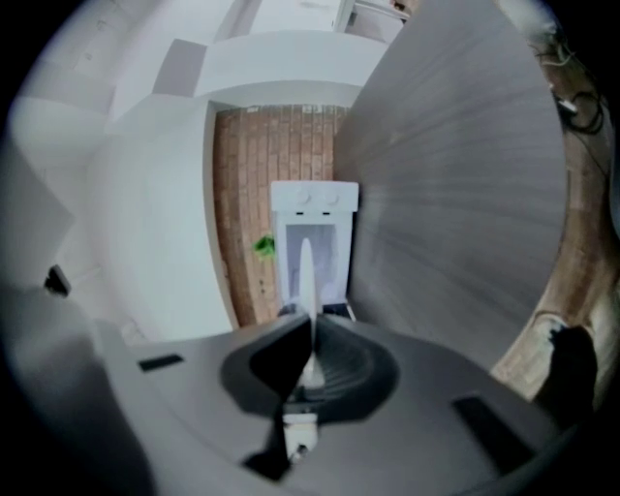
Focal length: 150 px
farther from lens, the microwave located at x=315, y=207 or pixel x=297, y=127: pixel x=297, y=127
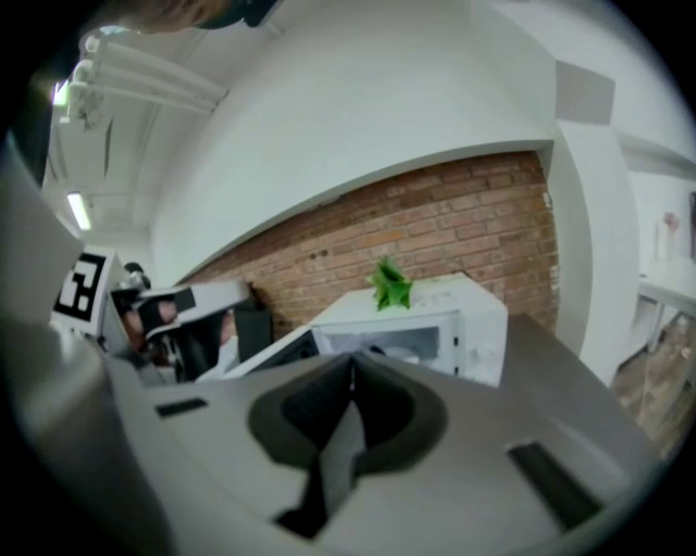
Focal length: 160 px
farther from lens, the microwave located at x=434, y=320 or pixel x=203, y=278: pixel x=203, y=278
